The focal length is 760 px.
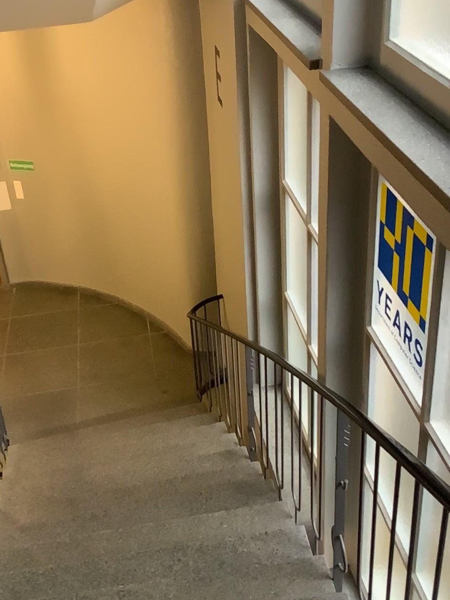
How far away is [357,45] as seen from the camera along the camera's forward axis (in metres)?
2.81

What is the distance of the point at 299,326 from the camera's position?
499cm

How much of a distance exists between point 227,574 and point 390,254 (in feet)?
4.95

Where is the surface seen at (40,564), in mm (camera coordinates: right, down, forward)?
(-844, 1207, 3562)

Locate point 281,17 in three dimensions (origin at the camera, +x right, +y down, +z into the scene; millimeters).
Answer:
(276, -1375, 3643)

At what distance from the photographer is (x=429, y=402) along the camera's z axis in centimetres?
290

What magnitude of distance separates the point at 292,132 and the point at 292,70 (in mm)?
1209

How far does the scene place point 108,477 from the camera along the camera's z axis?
471 cm

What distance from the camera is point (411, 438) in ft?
10.1

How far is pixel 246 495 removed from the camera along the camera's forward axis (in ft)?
13.9

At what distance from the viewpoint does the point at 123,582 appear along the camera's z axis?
3304 mm

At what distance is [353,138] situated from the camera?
2575 mm

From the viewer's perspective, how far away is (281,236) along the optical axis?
494 centimetres

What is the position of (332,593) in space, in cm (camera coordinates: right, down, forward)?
(41, 112, 299)
